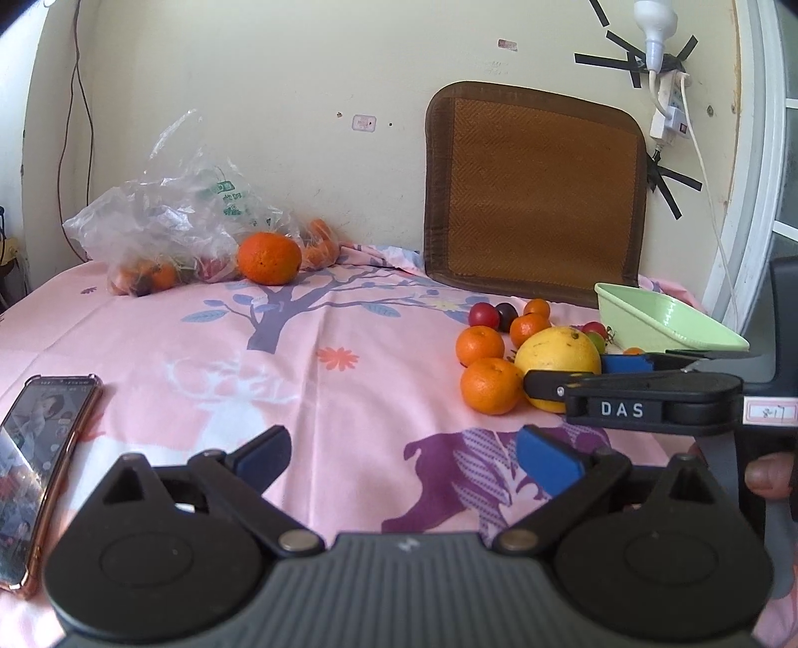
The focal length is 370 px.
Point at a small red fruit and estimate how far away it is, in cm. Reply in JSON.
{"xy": [483, 313], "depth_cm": 34.2}
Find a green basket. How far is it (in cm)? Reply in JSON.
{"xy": [649, 320], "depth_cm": 30.4}
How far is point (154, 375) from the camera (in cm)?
21.9
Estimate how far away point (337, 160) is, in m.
0.501
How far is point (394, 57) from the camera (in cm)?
42.9
